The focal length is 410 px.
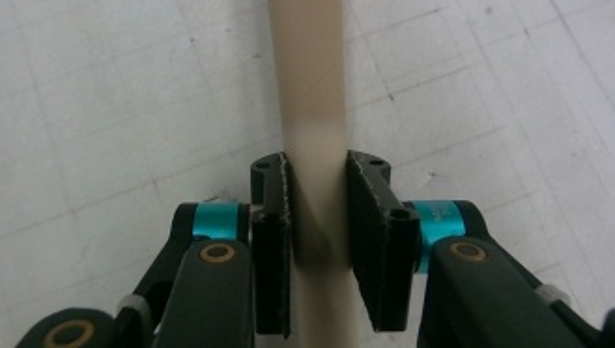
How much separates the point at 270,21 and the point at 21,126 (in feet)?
0.257

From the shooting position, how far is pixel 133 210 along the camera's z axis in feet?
0.361

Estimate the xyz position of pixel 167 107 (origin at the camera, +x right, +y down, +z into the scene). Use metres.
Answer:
(-0.041, -0.019, 0.115)

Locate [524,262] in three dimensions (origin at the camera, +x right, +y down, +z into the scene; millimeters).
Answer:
(58, 24, 114)

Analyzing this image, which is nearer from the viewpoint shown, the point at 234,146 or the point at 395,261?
the point at 395,261

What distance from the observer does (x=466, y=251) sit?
0.216ft

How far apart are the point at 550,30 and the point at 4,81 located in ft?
0.531

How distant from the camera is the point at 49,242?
107 mm

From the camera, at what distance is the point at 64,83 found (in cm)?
11.4

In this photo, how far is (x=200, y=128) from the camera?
11.4 cm

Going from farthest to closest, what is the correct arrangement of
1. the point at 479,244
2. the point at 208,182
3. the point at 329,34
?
the point at 208,182, the point at 329,34, the point at 479,244

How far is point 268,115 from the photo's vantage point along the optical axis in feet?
0.380

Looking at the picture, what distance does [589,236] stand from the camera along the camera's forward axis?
0.380 feet

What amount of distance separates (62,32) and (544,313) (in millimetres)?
135

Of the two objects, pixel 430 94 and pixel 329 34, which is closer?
pixel 329 34

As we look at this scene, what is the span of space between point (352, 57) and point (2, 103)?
10.4cm

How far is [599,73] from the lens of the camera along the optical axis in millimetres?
123
